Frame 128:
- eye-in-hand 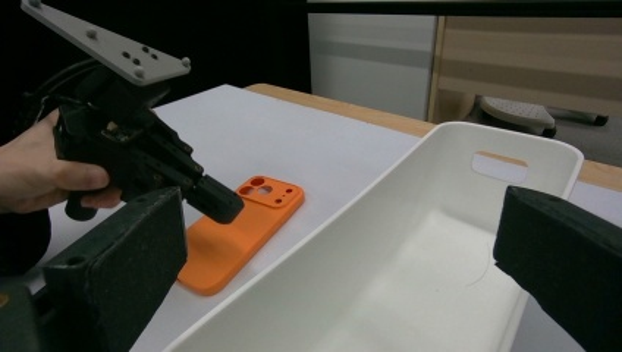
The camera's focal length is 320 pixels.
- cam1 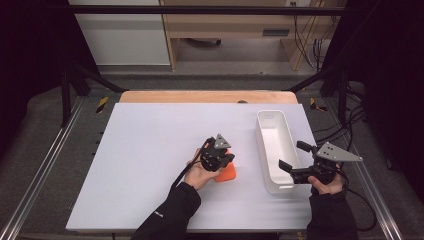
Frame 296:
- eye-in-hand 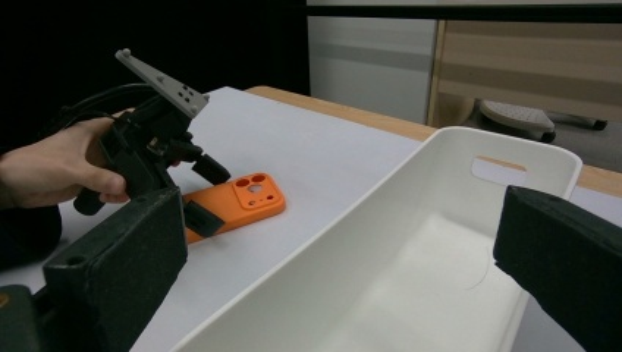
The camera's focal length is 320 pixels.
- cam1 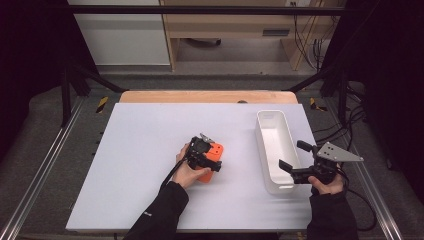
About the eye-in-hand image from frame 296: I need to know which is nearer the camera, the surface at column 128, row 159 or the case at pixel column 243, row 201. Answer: the surface at column 128, row 159
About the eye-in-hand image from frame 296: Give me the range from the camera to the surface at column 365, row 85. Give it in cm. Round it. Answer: about 166 cm
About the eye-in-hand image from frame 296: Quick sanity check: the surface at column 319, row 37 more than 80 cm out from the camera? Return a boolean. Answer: true
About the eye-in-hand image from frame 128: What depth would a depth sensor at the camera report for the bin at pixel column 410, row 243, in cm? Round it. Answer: about 28 cm
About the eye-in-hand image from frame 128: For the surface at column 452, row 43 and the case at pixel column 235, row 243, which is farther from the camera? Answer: the surface at column 452, row 43
